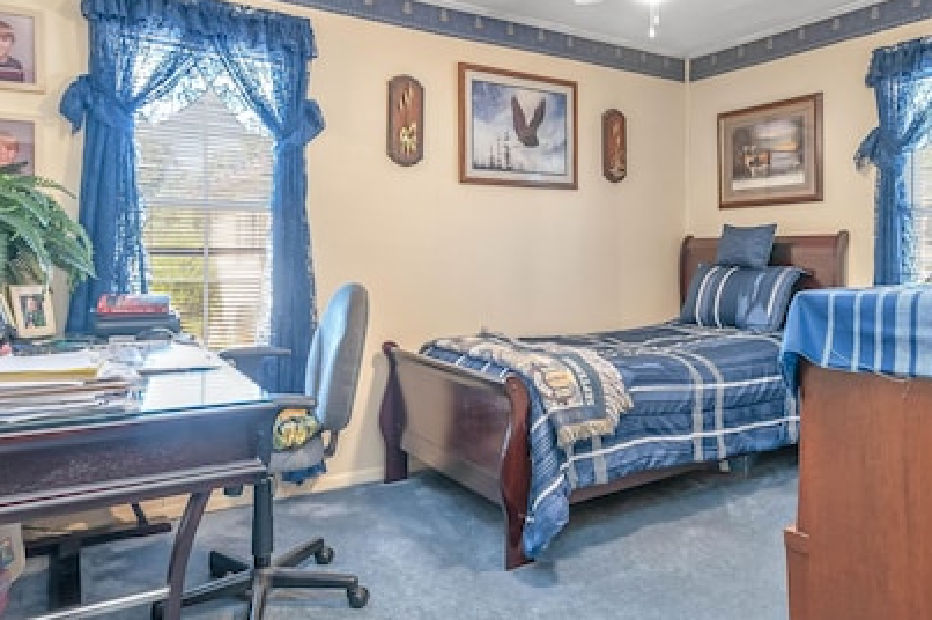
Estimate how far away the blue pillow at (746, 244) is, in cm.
444.5
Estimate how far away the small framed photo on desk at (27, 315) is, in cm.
260.6
